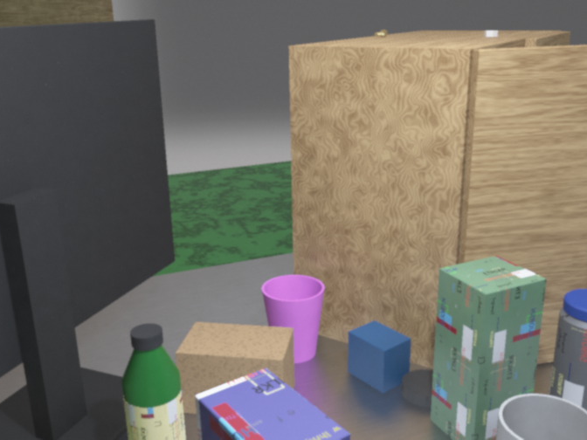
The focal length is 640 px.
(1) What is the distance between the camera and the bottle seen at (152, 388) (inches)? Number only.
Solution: 23.5
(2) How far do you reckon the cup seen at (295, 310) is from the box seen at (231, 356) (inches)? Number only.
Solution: 5.1
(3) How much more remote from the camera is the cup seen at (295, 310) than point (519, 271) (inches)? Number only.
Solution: 6.2
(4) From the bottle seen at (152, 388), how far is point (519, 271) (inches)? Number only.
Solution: 15.1
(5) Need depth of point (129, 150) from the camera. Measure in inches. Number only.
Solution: 31.8
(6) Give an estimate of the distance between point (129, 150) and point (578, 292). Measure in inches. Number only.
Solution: 21.7
